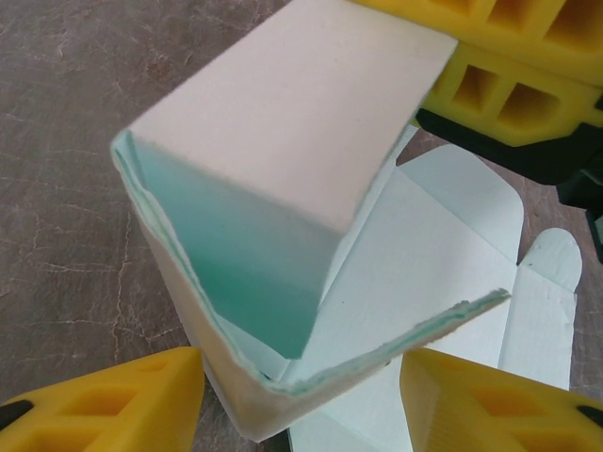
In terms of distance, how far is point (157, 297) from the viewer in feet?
0.462

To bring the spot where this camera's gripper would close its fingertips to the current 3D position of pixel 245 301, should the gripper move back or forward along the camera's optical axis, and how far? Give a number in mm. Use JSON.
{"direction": "back", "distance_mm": 17}

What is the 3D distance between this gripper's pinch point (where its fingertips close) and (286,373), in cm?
6.0

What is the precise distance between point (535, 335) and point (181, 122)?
0.241m

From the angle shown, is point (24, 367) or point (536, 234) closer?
point (24, 367)

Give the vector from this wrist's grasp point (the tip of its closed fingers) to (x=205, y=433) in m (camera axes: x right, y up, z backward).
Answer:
(-0.033, -0.038, -0.036)

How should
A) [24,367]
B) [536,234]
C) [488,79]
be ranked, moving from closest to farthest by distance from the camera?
[488,79] → [24,367] → [536,234]

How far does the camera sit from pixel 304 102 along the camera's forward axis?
0.065 meters

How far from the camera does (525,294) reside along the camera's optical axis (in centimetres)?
22.9

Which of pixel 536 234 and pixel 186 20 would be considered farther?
pixel 536 234

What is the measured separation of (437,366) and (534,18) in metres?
0.071

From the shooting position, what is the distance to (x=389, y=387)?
0.540ft

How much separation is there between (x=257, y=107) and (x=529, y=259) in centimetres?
24.6

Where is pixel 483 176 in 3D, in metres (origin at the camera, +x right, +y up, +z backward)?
(0.130, 0.035, -0.256)

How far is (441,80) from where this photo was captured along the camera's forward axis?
0.289ft

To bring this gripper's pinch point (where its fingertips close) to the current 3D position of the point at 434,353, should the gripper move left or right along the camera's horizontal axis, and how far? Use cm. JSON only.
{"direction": "right", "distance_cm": 3.1}

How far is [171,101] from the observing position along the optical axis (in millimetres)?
63

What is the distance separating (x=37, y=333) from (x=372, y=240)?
5.78 inches

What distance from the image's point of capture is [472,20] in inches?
2.96

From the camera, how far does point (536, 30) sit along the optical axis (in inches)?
2.78

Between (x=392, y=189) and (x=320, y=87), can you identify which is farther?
(x=392, y=189)

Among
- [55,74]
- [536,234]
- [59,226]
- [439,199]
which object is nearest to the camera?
[59,226]

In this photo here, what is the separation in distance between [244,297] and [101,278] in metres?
0.086

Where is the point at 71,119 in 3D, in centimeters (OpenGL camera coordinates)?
(-9.5, 4.5, -15.4)

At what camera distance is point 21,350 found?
0.385ft

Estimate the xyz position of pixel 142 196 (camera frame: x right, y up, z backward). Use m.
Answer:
(-0.027, 0.005, -0.065)
